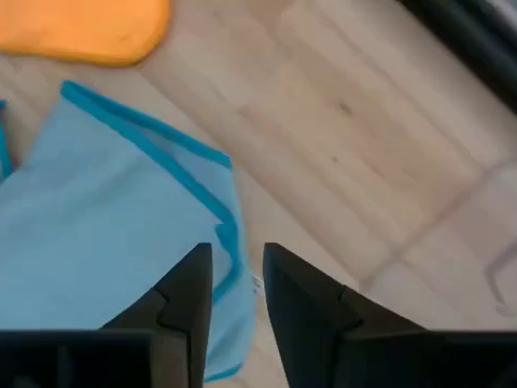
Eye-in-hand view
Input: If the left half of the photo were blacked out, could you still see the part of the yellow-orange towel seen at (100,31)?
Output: no
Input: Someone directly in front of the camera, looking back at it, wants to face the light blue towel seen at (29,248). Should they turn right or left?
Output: right
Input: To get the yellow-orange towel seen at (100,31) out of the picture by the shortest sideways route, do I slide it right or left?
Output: left
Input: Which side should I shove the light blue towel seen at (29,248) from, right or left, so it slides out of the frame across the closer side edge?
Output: right
